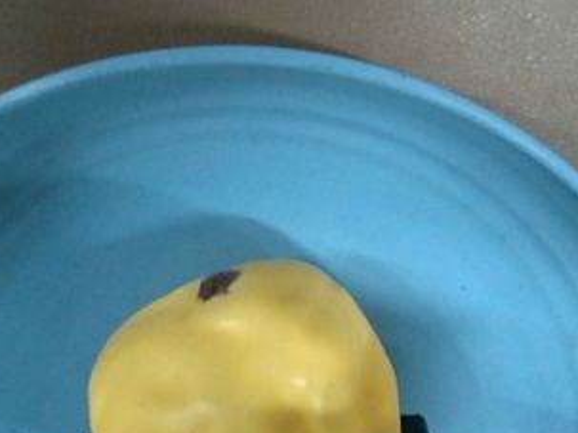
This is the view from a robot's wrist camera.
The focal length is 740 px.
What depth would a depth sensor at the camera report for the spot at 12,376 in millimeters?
164 mm
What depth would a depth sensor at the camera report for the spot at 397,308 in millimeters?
159 mm
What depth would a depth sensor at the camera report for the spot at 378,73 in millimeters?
124 mm
